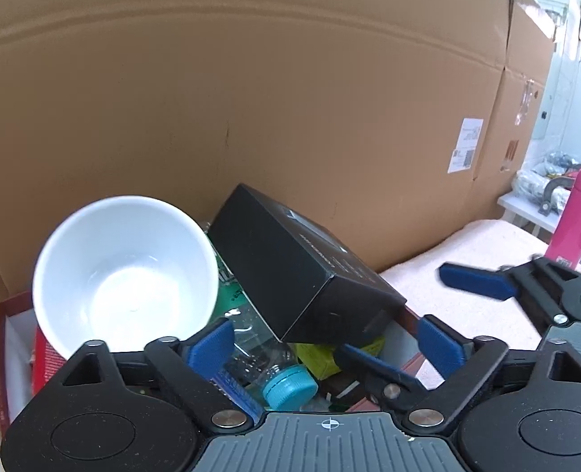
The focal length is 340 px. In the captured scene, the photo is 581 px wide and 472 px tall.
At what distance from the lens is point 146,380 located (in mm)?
87

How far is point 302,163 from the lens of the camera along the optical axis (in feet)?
1.002

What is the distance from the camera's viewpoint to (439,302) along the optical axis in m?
0.382

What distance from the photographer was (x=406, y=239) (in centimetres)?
48.5

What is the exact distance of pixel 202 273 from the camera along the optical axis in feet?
0.625

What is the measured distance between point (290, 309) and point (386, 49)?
0.272 metres

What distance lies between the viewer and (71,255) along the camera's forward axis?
0.623ft

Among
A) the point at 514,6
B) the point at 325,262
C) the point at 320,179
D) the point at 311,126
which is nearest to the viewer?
the point at 325,262

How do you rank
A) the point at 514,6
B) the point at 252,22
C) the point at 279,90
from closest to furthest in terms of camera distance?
the point at 252,22, the point at 279,90, the point at 514,6

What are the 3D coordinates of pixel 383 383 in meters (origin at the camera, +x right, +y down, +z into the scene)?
(0.038, 0.061, 0.126)

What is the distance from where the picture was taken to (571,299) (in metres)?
0.140

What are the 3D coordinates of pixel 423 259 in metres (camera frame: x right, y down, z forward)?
(0.199, 0.036, 0.474)

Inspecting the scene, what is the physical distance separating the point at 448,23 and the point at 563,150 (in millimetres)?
1042

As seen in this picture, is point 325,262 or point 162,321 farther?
point 162,321

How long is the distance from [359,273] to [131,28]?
0.215 meters

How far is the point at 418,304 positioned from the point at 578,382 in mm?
335

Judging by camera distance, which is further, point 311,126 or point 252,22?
point 311,126

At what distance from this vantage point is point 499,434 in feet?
0.153

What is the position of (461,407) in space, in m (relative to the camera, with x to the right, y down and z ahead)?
(0.036, 0.037, 0.059)

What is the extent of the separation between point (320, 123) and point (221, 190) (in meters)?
0.107

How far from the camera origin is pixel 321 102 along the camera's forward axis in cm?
28.1

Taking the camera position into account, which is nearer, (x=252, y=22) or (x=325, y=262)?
(x=325, y=262)

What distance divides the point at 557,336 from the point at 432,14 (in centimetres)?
34.7
